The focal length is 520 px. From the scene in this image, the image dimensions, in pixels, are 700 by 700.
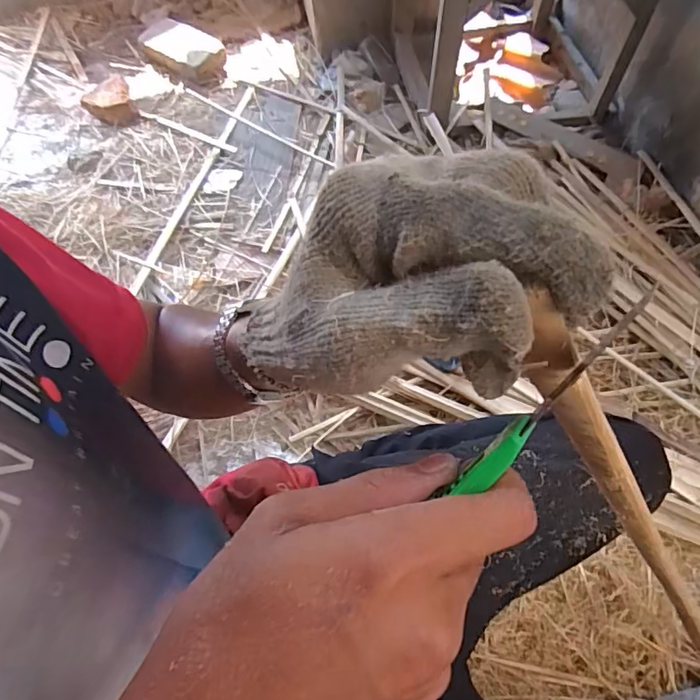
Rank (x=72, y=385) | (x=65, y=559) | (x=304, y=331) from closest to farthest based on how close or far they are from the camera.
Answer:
(x=304, y=331), (x=65, y=559), (x=72, y=385)

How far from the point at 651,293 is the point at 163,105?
3.925 feet

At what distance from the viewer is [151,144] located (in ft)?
4.14

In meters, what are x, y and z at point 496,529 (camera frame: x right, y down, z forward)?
(0.044, 0.053, 0.148)

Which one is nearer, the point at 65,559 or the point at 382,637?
the point at 382,637

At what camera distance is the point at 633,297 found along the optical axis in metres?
0.91

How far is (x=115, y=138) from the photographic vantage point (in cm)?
128.8

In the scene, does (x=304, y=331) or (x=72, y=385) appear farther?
(x=72, y=385)

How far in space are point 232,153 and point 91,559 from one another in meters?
1.10

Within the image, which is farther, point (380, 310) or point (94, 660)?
point (94, 660)

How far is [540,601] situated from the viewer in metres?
0.69

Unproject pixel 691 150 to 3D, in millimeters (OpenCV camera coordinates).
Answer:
(717, -415, 1044)

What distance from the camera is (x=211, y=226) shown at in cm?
111.1

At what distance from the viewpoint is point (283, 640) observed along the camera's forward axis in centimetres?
13.8

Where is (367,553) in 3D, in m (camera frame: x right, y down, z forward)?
(0.006, 0.056, 0.141)

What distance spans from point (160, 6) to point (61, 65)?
32.0 centimetres

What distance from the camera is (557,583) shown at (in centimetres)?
69.9

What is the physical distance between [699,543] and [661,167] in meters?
0.83

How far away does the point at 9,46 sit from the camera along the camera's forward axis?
1.48 meters

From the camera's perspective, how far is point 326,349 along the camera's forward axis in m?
0.17

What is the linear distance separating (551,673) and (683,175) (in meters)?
1.01

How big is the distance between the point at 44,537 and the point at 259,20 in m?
1.63

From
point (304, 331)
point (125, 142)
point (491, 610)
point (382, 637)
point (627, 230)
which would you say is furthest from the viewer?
point (125, 142)
